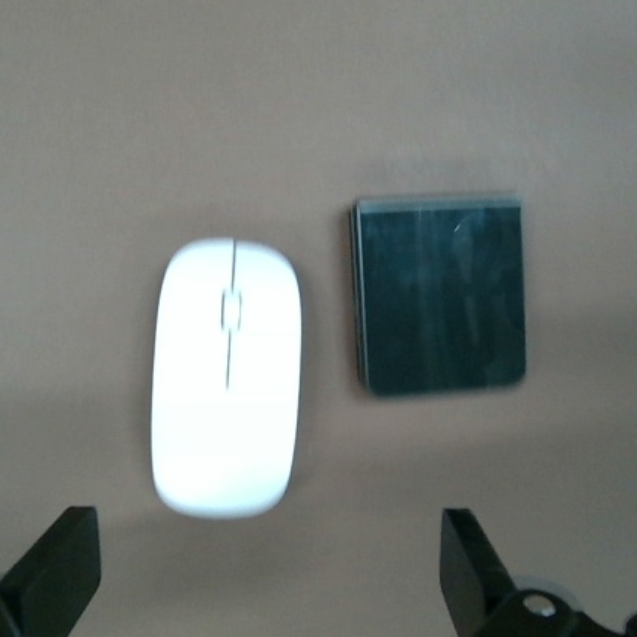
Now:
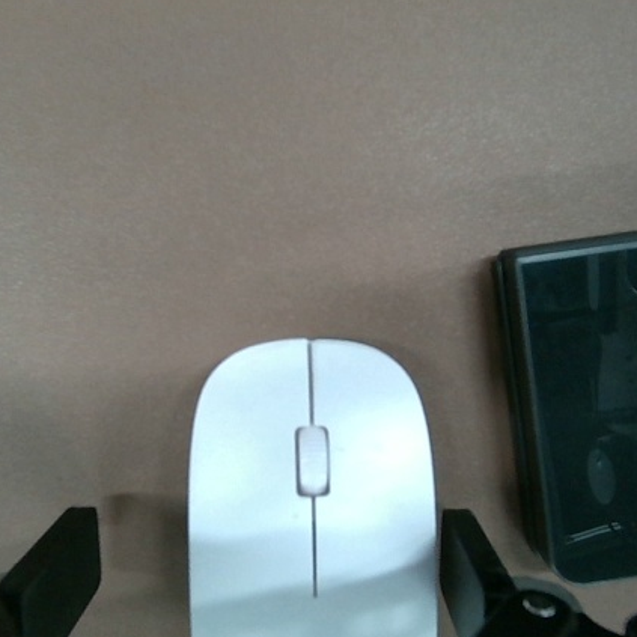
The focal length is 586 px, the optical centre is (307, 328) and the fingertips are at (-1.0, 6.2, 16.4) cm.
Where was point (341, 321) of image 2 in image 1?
[253, 233]
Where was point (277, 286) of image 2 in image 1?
[217, 212]
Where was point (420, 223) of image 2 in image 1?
[307, 179]
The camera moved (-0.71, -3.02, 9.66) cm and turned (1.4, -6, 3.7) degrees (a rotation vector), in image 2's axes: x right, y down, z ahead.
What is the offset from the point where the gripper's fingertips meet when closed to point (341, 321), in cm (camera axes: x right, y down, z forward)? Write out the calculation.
Same point in image 1: (253, 233)
Lens distortion: small
Corrected for the turn = (253, 233) rotated by (-1.4, 6, -3.7) degrees = (309, 250)
Disparity in y = 250 - 321 = -71 px
Pixels from centre = 250 - 328 = -78 px
Depth = (focal length · move down - pixels from centre · move ahead) / disparity = (586 · (-3.02) - (-78) · 9.66) / (-71) = (-1769.72 - (-753.48)) / (-71) = -1016.24 / (-71) = 14.3 cm
Right of the camera = (x - centre x) · depth / focal length = (341 - 307) · 14.3 / 586 = 0.8 cm
Down from the camera = (y - centre y) · depth / focal length = (321 - 328) · 14.3 / 586 = -0.2 cm
From the fingertips = (right, down, depth) - fingertips = (0.8, -0.2, 14.3) - (-1.0, 6.2, 16.4) = (1.8, -6.4, -2.1) cm
Is that point where the fingertips would close? no
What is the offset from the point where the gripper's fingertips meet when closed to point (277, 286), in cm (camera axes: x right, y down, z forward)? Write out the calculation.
Same point in image 1: (217, 212)
Lens distortion: small
Corrected for the turn = (217, 212) rotated by (-1.4, 6, -3.7) degrees = (273, 232)
Disparity in y = 232 - 286 = -54 px
Pixels from centre = 232 - 328 = -96 px
Depth = (focal length · move down - pixels from centre · move ahead) / disparity = (586 · (-3.02) - (-96) · 9.66) / (-54) = (-1769.72 - (-927.36)) / (-54) = -842.36 / (-54) = 15.6 cm
Right of the camera = (x - centre x) · depth / focal length = (277 - 307) · 15.6 / 586 = -0.8 cm
Down from the camera = (y - centre y) · depth / focal length = (286 - 328) · 15.6 / 586 = -1.1 cm
From the fingertips = (right, down, depth) - fingertips = (-0.8, -1.1, 15.6) - (-1.0, 6.2, 16.4) = (0.2, -7.3, -0.8) cm
Is that point where the fingertips would close? no
